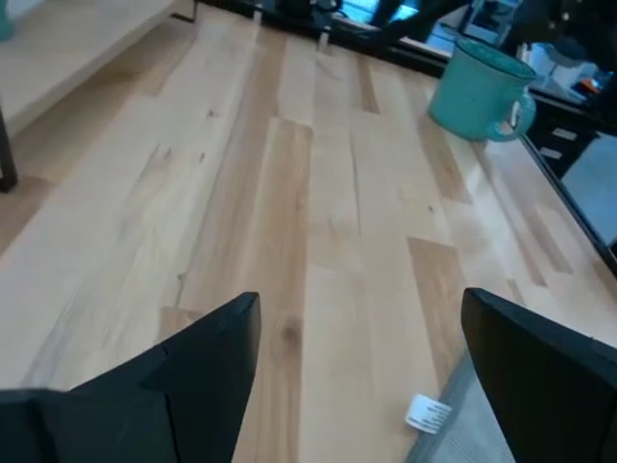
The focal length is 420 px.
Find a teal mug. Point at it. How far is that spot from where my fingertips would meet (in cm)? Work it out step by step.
Where the fingertips would meet: at (360, 309), depth: about 11.0 cm
Teal mug: at (481, 93), depth: about 51.2 cm
Forward = object depth - fingertip depth = 51.2 - 11.0 = 40.2 cm
Right of the fingertips: about 18.7 cm
Down from the fingertips: about -19.5 cm
Straight-line distance = sqrt(forward^2 + right^2 + down^2) = sqrt(40.2^2 + 18.7^2 + (-19.5)^2) = 48.4 cm
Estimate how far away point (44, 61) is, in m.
0.302
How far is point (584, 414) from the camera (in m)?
0.064
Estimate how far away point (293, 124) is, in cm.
44.4
